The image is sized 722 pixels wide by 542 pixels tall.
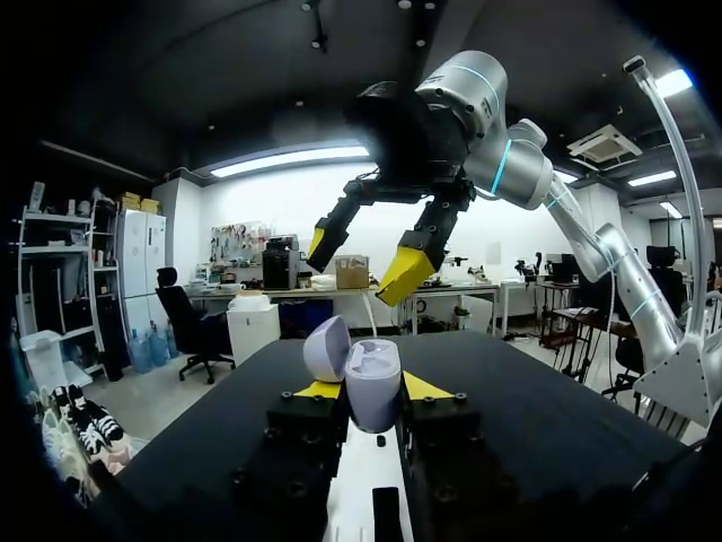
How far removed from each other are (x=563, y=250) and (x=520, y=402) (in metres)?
4.268

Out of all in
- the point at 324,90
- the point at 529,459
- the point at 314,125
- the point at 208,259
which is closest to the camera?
the point at 529,459

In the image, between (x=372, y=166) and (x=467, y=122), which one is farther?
(x=372, y=166)

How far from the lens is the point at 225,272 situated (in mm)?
3039

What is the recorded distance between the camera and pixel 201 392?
1481 mm

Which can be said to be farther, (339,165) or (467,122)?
(339,165)

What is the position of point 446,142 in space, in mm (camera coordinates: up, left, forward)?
(121, -58, 171)

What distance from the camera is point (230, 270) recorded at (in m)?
3.051

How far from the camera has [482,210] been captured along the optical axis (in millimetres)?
3169

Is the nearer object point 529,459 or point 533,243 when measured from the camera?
point 529,459

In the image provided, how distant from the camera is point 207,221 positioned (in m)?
3.055

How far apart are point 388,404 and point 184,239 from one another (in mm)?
3977

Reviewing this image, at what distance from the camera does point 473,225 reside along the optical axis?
10.390 ft

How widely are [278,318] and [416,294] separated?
1.465 meters

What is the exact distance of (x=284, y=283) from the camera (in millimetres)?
2658

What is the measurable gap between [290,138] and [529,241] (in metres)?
3.906

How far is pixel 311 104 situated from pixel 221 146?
151.0 cm

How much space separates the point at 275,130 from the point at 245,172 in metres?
0.880

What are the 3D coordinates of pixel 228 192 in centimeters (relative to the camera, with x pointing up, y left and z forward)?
(146.7, 237.8, 305.8)

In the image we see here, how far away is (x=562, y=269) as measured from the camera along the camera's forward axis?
2.217 metres

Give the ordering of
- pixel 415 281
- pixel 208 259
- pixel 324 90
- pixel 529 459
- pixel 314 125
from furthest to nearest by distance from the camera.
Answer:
pixel 208 259, pixel 314 125, pixel 324 90, pixel 529 459, pixel 415 281

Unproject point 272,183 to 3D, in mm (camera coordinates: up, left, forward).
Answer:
(1505, 1566, 3082)

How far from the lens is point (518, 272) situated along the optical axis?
3.077 metres
